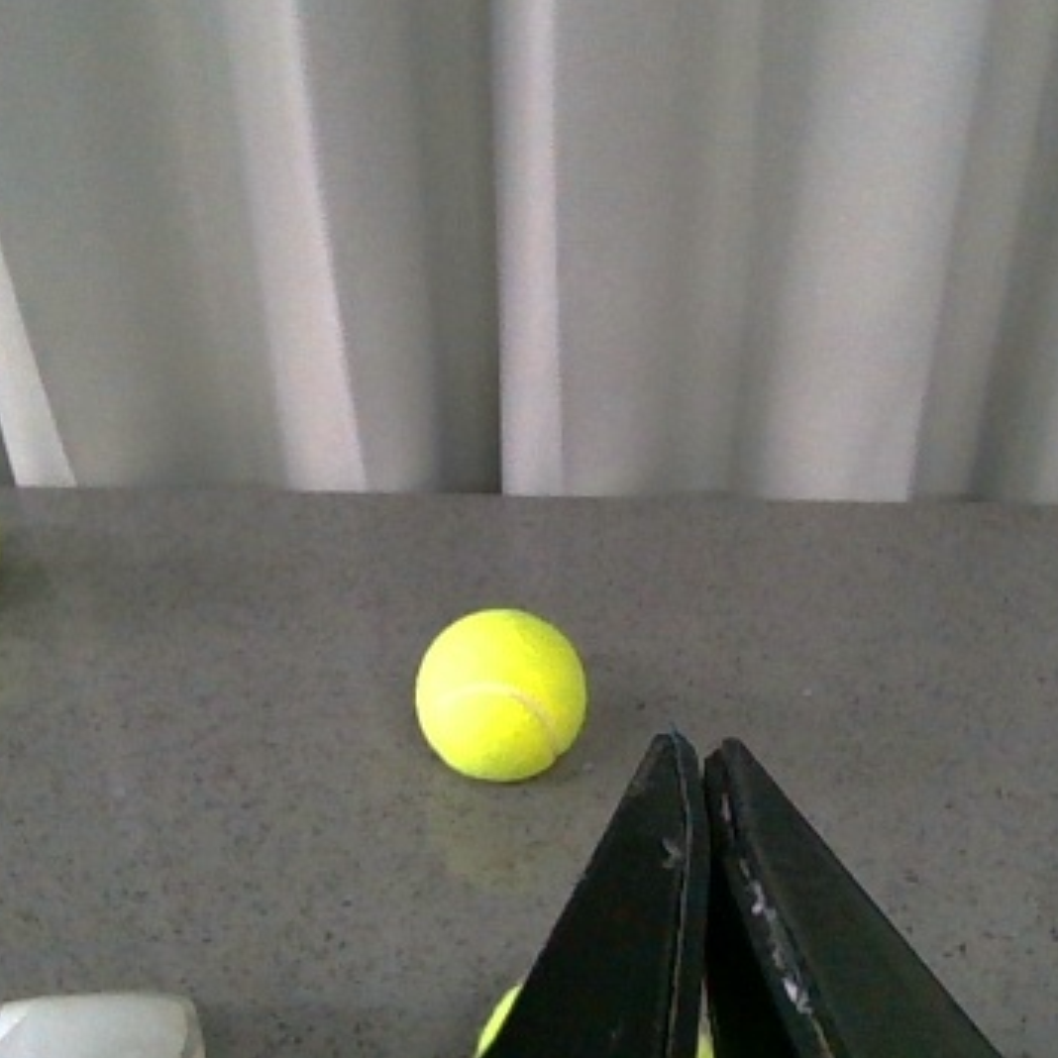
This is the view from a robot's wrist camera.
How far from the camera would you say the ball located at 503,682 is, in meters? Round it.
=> 0.45 meters
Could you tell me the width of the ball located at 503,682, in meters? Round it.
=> 0.07 meters
